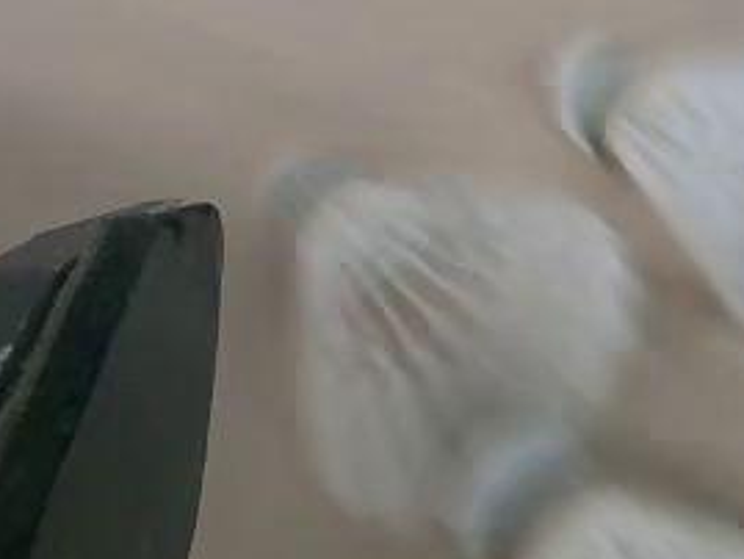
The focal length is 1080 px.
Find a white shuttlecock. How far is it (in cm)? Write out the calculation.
Position in the image: (468, 311)
Opposite edges: (301, 352), (638, 305)
Apparent span = sqrt((638 - 301)^2 + (352 - 305)^2) = 340 px
Physical span: about 6.5 cm
Depth = focal length * physical span / apparent span = 1080 * 6.5 / 340 = 20.6 cm
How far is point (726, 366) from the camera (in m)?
0.202
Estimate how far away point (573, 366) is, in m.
0.195
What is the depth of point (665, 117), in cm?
22.5
